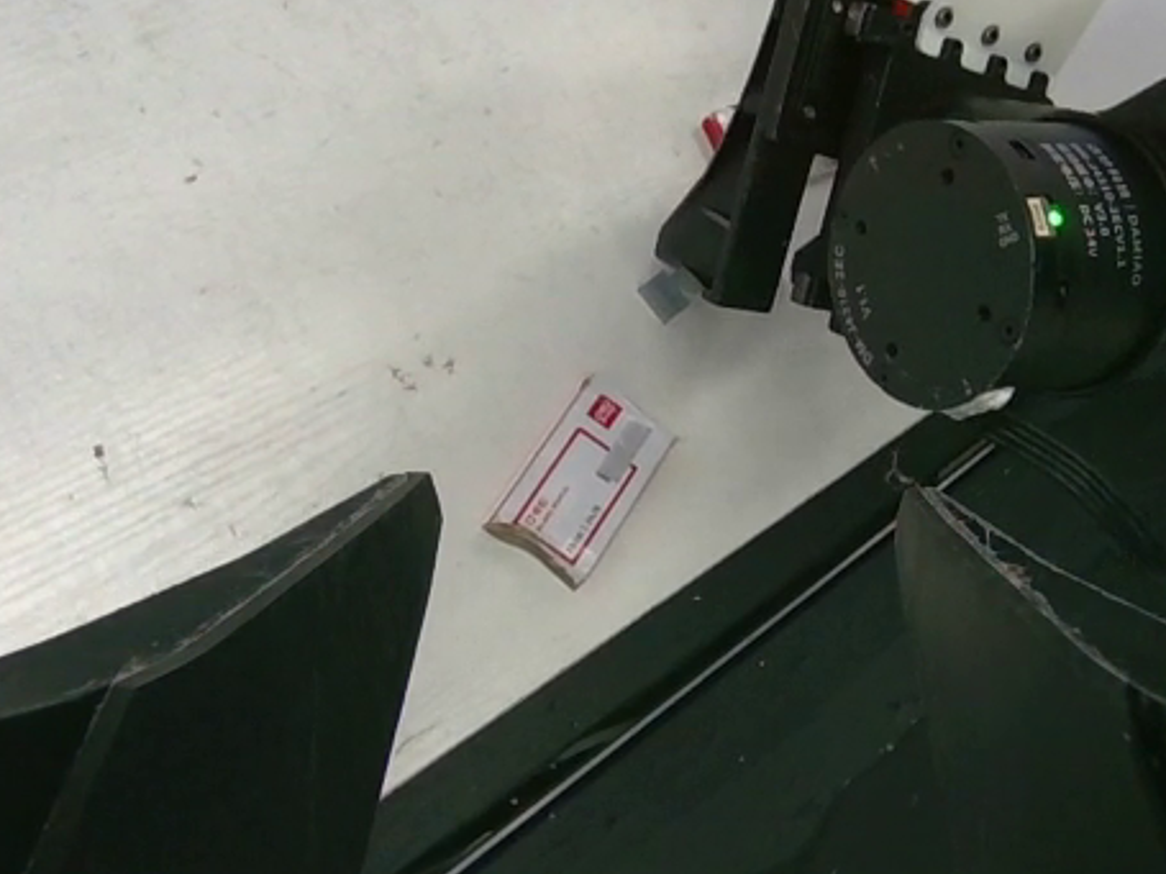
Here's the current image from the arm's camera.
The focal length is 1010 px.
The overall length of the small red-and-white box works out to 64 mm.
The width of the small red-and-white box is 39 mm.
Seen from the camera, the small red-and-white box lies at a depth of 360 mm.
